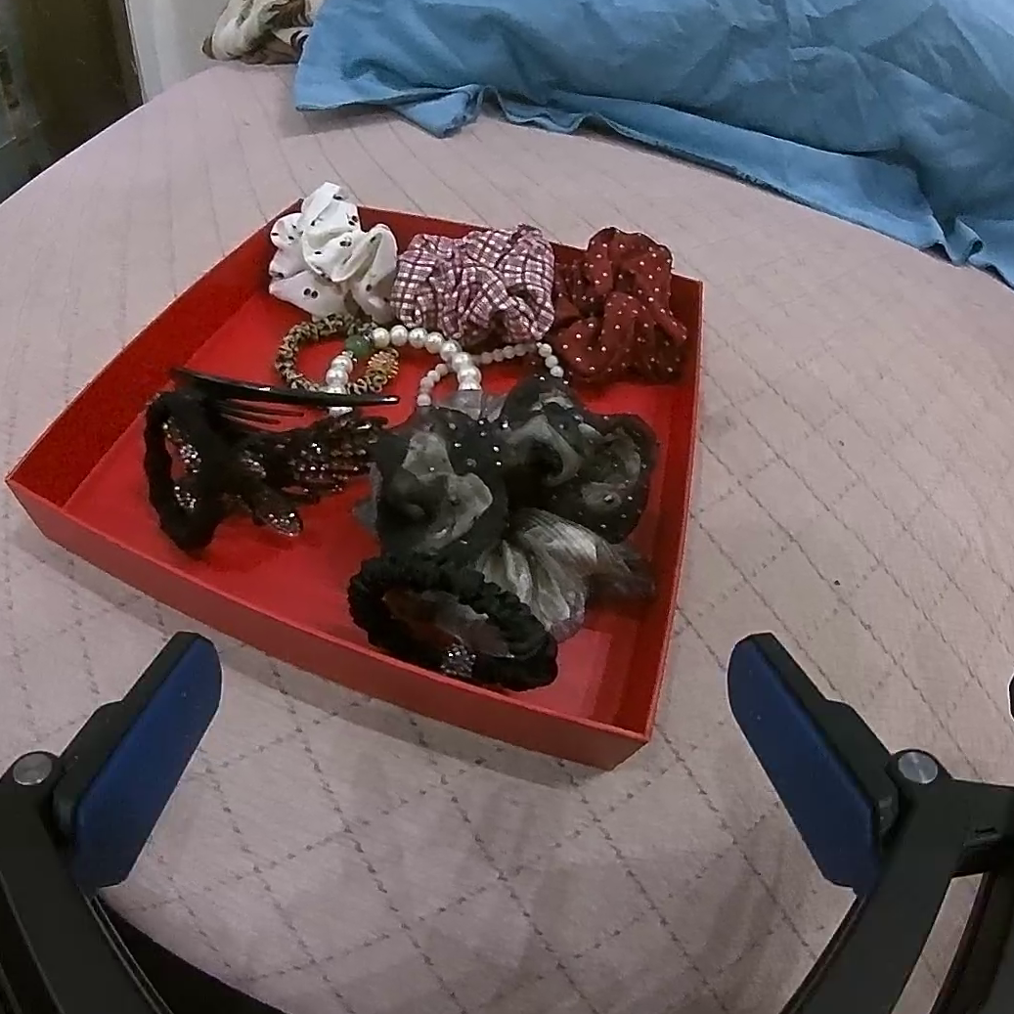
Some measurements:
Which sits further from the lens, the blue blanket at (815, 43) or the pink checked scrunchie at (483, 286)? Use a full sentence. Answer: Between the blue blanket at (815, 43) and the pink checked scrunchie at (483, 286), the one that lies farther from the camera is the blue blanket.
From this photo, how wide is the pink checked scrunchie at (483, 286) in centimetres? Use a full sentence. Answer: Width-wise, the pink checked scrunchie at (483, 286) comes in at 7.5 centimeters.
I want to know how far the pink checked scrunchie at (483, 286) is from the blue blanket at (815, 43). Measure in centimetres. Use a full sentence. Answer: From the pink checked scrunchie at (483, 286) to the blue blanket at (815, 43) it is 46.4 centimeters.
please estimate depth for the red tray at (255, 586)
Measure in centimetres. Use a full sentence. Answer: From the lens, the red tray at (255, 586) is about 19.5 centimeters away.
